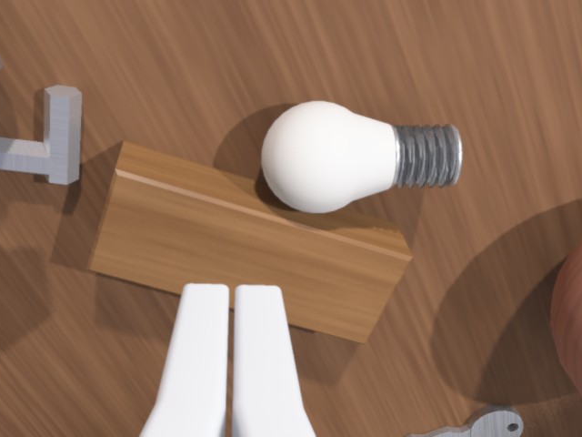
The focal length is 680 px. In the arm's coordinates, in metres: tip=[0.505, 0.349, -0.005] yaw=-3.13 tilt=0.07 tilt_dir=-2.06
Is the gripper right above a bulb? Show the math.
Bulb: pixel (353, 157)
Where the gripper would land: (225, 155)
Error right in the picture ~ 0.031 m
Error up in the picture ~ 0.011 m
Picture right, in the arm's axes = (cos(yaw), sin(yaw)) = (cos(-3.13), sin(-3.13)) = (-1.000, -0.012)
Picture up, in the arm's axes = (-sin(yaw), cos(yaw)) = (0.012, -1.000)
Move = error right * picture right + error up * picture up = 0.031 * (-1.000, -0.012) + 0.011 * (0.012, -1.000) = (-0.031, -0.011) m
Target = tip + move = (0.505, 0.349) + (-0.031, -0.011) = (0.474, 0.338) m
Distance to move = sqrt((-0.031)**2 + (-0.011)**2) = 0.033 m
Lined up (within 0.02 m)? 0.033 >= 0.02, so no
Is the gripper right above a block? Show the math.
Block: pixel (245, 242)
Where the gripper would land: (225, 155)
Error right in the picture ~ 0.006 m
Error up in the picture ~ -0.017 m
Picture right, in the arm's axes = (cos(yaw), sin(yaw)) = (cos(-3.13), sin(-3.13)) = (-1.000, -0.012)
Picture up, in the arm's axes = (-sin(yaw), cos(yaw)) = (0.012, -1.000)
Move = error right * picture right + error up * picture up = 0.006 * (-1.000, -0.012) + (-0.017) * (0.012, -1.000) = (-0.006, 0.017) m
Target = tip + move = (0.505, 0.349) + (-0.006, 0.017) = (0.499, 0.366) m
Distance to move = sqrt((-0.006)**2 + 0.017**2) = 0.018 m
Lined up (within 0.02 m)? 0.018 < 0.02, so yes
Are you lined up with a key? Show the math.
Key: pixel (485, 424)
Where the gripper would land: (225, 155)
Error right in the picture ~ 0.093 m
Error up in the picture ~ -0.101 m
Picture right, in the arm's axes = (cos(yaw), sin(yaw)) = (cos(-3.13), sin(-3.13)) = (-1.000, -0.012)
Picture up, in the arm's axes = (-sin(yaw), cos(yaw)) = (0.012, -1.000)
Move = error right * picture right + error up * picture up = 0.093 * (-1.000, -0.012) + (-0.101) * (0.012, -1.000) = (-0.094, 0.100) m
Target = tip + move = (0.505, 0.349) + (-0.094, 0.100) = (0.411, 0.449) m
Distance to move = sqrt((-0.094)**2 + 0.100**2) = 0.137 m
Lined up (within 0.02 m)? 0.137 >= 0.02, so no
